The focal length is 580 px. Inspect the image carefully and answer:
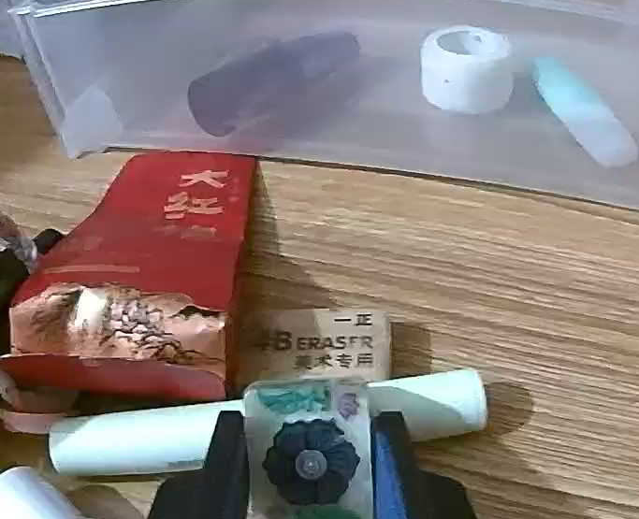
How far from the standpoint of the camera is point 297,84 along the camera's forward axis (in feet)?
0.637

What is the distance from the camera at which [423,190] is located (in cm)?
20.3

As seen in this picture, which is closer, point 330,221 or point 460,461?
point 460,461

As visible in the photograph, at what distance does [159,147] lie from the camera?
238mm

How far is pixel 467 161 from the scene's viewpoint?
196 millimetres

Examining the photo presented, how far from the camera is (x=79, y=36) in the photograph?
7.83 inches

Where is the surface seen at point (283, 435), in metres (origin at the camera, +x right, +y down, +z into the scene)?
(-0.007, 0.036, 0.113)

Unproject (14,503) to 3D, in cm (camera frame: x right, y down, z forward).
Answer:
(-6.9, 5.5, 10.9)

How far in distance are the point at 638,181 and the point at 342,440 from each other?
0.139 m

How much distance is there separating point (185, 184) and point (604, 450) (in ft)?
0.535

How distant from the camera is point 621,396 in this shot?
135mm

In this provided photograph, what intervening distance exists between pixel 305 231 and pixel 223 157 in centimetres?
5.5

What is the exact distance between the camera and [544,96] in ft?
0.549

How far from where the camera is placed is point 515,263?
174 mm

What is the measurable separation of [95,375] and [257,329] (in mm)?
45

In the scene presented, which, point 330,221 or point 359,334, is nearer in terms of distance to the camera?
point 359,334

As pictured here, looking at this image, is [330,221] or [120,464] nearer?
[120,464]

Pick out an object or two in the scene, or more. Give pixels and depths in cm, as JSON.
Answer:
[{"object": "flower-printed tile", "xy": [308, 462], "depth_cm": 11.2}, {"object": "mint tube", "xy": [165, 436], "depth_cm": 12.4}]
